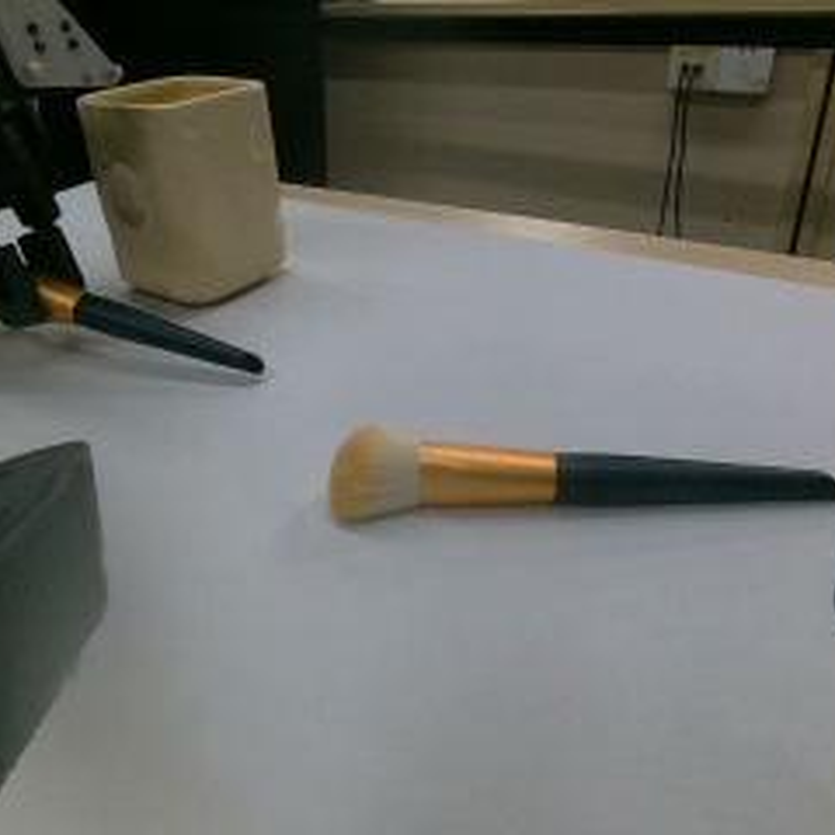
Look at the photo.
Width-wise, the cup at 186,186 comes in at 9.4 centimetres.
